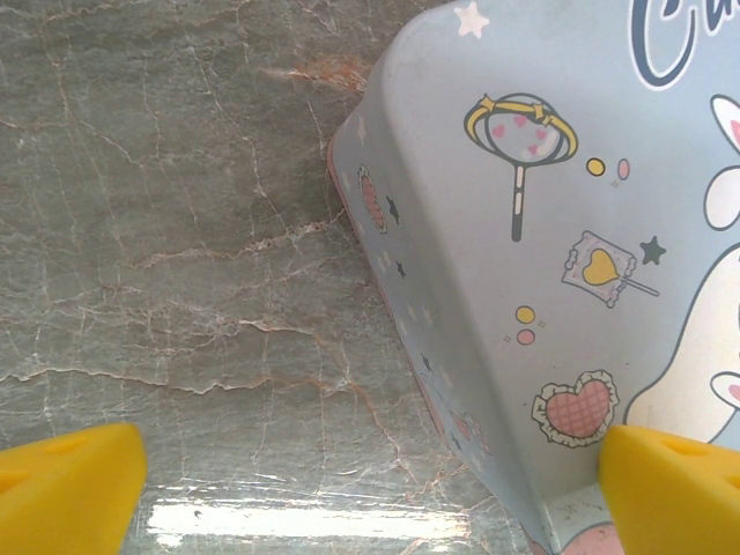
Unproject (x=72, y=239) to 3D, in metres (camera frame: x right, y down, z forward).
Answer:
(-0.085, -0.011, 0.131)

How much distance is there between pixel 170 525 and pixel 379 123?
141 mm

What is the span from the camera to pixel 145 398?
0.140m

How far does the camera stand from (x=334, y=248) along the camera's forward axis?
15.0 centimetres

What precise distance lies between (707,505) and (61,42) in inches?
6.98

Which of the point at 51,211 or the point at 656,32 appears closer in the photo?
the point at 656,32

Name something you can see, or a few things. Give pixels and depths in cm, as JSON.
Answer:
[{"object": "tin", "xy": [520, 231], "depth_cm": 8.3}]

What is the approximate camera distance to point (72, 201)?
130 mm

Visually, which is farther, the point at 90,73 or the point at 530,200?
the point at 90,73

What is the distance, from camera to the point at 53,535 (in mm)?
70

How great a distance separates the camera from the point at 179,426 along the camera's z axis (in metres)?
0.143

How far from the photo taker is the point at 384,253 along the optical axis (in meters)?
0.124

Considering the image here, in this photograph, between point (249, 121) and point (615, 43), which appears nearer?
point (615, 43)

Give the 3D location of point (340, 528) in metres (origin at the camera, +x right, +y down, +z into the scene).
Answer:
(-0.008, 0.088, 0.159)

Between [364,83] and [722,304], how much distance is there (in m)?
0.114

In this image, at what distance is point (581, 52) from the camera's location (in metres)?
0.081

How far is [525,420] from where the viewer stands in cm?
8.7

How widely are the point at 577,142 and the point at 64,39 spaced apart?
0.137 m
